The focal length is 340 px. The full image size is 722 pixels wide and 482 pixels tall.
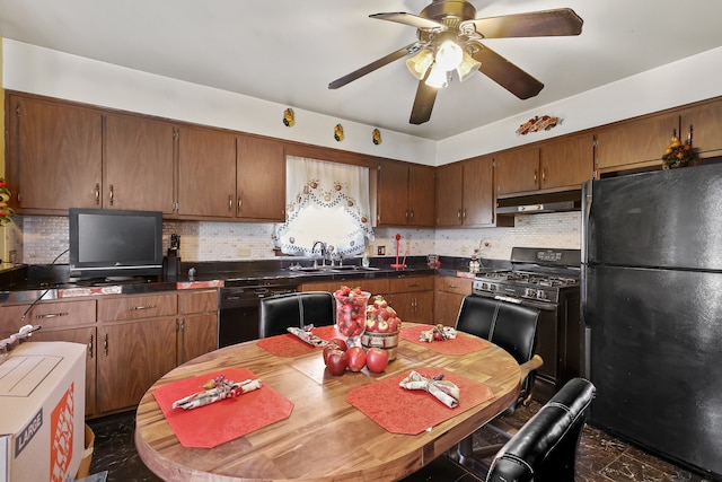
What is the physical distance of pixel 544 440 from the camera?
2.10 ft

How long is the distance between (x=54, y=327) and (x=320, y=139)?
8.53 ft

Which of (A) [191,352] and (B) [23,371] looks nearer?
(B) [23,371]

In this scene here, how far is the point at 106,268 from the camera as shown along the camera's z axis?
2488 millimetres

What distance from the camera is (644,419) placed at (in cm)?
199

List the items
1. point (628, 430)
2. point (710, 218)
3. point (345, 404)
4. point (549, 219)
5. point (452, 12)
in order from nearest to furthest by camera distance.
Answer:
point (345, 404) < point (452, 12) < point (710, 218) < point (628, 430) < point (549, 219)

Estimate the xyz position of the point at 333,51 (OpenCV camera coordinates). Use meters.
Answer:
(-0.19, -1.28, 2.33)

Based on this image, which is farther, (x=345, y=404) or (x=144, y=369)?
(x=144, y=369)

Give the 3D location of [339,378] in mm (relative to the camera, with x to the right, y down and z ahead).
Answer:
(-76, 476, 1188)

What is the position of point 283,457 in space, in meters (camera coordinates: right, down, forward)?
(-0.17, 0.48, 0.76)

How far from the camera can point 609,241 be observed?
2.15 m

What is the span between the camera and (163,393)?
1.04m

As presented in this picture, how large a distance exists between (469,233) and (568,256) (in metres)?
1.19

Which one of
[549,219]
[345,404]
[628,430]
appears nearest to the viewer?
[345,404]

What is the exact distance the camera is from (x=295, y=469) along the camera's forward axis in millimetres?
723

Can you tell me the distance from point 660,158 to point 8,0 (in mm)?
4200

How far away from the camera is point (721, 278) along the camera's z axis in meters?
1.72

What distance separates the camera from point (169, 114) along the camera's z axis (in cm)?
280

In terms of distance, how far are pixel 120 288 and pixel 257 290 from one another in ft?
3.06

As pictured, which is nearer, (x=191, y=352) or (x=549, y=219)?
(x=191, y=352)

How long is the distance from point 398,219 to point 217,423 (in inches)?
133

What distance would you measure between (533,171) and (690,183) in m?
1.55

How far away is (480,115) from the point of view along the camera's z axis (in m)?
3.51
